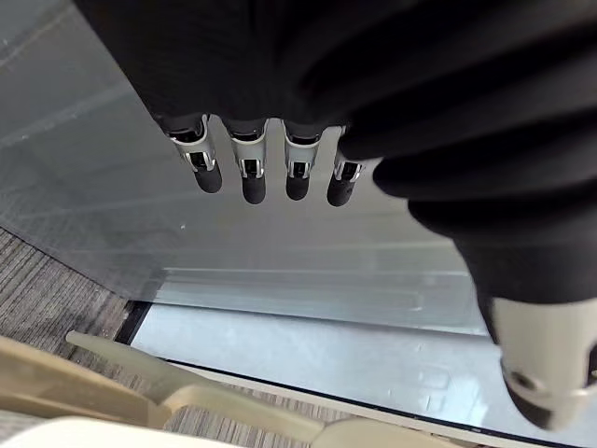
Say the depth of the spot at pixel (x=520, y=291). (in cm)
7.8cm.
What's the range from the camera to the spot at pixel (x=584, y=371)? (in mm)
93mm.
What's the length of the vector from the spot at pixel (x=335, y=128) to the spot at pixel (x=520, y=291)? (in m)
0.129m.
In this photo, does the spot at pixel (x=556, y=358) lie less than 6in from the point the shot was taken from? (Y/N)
Y.
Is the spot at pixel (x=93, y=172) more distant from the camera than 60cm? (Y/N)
N.
